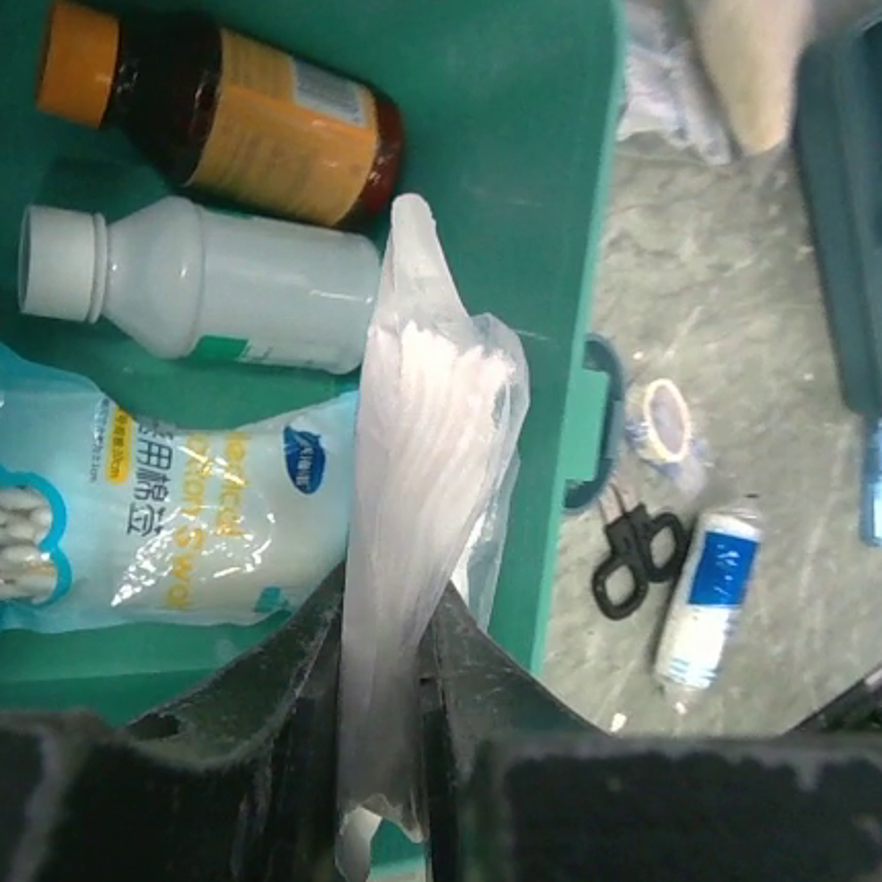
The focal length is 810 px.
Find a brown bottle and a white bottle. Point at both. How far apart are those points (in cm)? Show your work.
Brown bottle: at (247, 122), depth ~ 21.9 cm
White bottle: at (206, 284), depth ~ 22.0 cm
Gap across the image ~ 4.6 cm
Depth gap = 22.0 - 21.9 = 0.1 cm
Total distance = sqrt(gap across the image**2 + depth gap**2) = sqrt(4.6**2 + 0.1**2) = 4.6 cm
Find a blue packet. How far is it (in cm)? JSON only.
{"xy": [5, 500], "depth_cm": 22.0}
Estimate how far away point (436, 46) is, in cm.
22.2
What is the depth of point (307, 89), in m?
0.227
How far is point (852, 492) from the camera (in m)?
0.485
